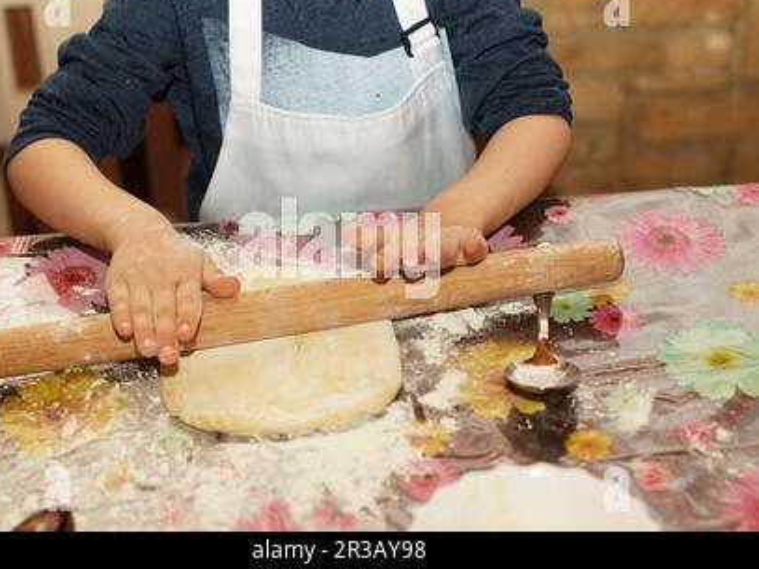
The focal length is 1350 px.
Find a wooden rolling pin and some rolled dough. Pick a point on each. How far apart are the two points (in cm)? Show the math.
Wooden rolling pin: at (297, 312), depth ≈ 89.6 cm
Rolled dough: at (288, 381), depth ≈ 86.1 cm
Offset in the image plane ≈ 4.3 cm
Depth offset = 89.6 − 86.1 = 3.5 cm
Straight-line distance = √(offset in the image plane² + depth offset²) = √(4.3² + 3.5²) = 5.5 cm
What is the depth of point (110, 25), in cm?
110.3
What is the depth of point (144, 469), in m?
0.80
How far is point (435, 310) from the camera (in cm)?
93.0
